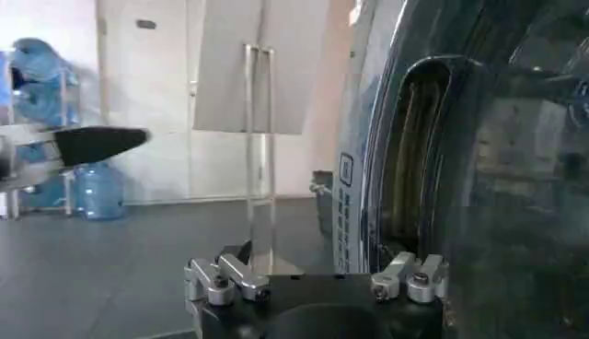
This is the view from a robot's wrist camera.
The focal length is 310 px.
From the viewpoint of this photo, the point at (x=96, y=196) is 2.28 m away.
The difference in camera distance, the point at (x=164, y=167) minus the point at (x=127, y=298), is 1.70 m.
Seen from the camera, the point at (x=303, y=45) lies at a depth of 1.46 m.
Measured from the camera, the farther of the point at (x=216, y=22) and the point at (x=202, y=168) is the point at (x=202, y=168).
Measured point to point, the point at (x=96, y=196) and the point at (x=222, y=34) are 1.77 m apart.
Judging by eye, the point at (x=222, y=34) is 1.21 m from the camera.
distance from the point at (x=216, y=22) to the point at (x=127, y=298) is roughly 1.09 m
